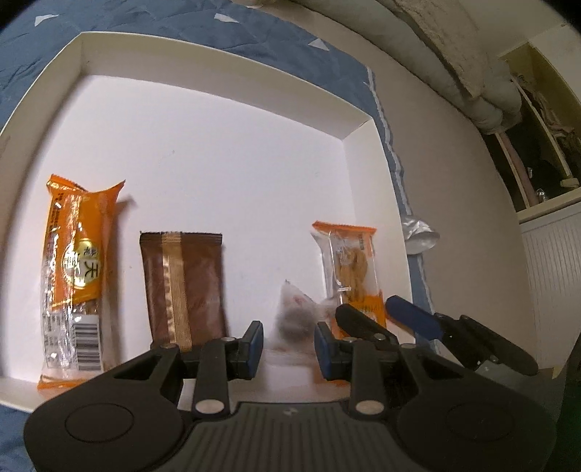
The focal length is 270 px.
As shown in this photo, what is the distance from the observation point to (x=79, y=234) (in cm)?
11.5

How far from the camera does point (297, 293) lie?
0.22 meters

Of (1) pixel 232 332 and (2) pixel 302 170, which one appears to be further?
(2) pixel 302 170

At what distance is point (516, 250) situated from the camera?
792mm

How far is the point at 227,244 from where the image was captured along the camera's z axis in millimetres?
196

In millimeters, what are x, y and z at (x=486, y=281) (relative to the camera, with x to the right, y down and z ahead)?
(462, 39, 512)

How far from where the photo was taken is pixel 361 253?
0.23 m

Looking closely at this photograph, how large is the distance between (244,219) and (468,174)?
0.76 m

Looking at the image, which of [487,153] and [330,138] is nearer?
[330,138]

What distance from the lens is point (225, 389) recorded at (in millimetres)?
69

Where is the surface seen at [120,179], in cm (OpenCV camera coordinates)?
(-12.3, -6.2, 16.2)

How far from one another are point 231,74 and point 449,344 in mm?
298

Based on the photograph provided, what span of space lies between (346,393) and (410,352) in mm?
154

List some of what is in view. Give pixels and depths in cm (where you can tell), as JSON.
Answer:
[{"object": "white box", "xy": [218, 91], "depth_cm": 22.0}, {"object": "small clear candy packet", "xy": [292, 316]}]

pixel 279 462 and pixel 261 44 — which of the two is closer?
pixel 279 462

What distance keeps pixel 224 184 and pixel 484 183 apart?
936mm

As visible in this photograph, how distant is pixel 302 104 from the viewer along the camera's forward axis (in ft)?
0.82

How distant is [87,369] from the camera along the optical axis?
10.5cm
